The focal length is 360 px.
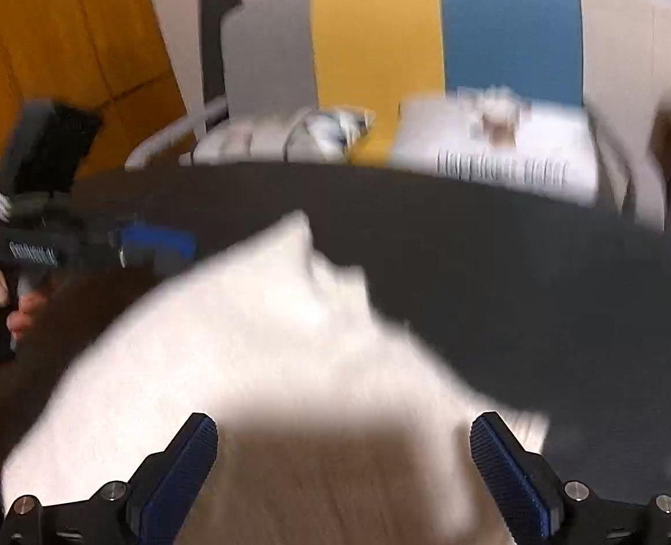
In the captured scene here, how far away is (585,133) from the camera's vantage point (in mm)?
554

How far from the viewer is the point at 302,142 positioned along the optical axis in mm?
789

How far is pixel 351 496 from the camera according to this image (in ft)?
0.423

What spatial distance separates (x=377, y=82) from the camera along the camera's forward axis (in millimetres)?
903

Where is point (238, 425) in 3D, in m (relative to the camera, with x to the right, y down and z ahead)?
(-0.050, 0.077, 0.165)

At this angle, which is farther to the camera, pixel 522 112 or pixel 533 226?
pixel 522 112

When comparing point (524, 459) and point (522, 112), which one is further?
point (522, 112)

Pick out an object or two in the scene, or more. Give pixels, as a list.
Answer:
- garment [289, 351]

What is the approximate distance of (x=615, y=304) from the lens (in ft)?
0.554

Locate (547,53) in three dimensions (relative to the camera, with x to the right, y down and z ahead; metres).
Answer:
(0.522, -0.581, 0.657)

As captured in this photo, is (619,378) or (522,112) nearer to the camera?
(619,378)

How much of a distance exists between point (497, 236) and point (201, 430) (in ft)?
0.743

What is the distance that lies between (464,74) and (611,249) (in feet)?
2.582

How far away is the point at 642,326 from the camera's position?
15.1cm

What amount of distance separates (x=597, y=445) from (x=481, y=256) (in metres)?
0.144

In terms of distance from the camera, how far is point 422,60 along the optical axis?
817 mm

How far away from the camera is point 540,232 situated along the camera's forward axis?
0.233 metres

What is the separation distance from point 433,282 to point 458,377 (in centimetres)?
7.2
